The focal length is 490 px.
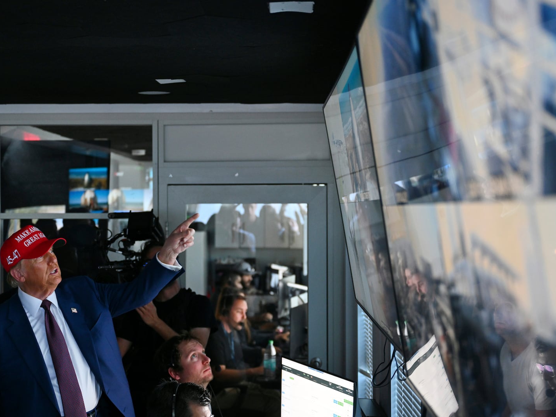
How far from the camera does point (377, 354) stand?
2.67 metres

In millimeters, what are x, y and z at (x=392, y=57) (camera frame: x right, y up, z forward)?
(227, 301, 988)

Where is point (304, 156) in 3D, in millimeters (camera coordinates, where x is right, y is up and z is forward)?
(179, 349, 3350)

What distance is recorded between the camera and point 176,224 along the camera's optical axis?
3.33 meters

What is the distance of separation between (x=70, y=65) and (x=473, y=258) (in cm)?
220

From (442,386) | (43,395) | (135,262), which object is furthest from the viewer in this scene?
(135,262)

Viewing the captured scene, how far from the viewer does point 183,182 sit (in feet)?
11.0

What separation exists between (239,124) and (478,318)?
112 inches

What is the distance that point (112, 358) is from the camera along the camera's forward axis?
7.39ft

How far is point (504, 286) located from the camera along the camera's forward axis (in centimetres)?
56

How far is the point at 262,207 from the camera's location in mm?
3358

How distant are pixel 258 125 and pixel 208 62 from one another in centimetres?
110

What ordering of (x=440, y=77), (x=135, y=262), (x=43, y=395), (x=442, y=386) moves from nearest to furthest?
1. (x=440, y=77)
2. (x=442, y=386)
3. (x=43, y=395)
4. (x=135, y=262)

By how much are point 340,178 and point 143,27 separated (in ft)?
3.23

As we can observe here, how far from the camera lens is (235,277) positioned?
3383 mm

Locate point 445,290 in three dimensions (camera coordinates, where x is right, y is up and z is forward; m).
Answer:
(0.28, -0.14, 0.82)

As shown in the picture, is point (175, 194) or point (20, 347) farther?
point (175, 194)

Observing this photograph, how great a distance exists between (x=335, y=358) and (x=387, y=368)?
0.86 m

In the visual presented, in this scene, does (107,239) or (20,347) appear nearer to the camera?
(20,347)

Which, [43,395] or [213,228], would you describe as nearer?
[43,395]

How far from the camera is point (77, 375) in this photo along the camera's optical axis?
2097 millimetres

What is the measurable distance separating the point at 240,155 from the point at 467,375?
275 cm

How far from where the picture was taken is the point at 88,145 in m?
3.42
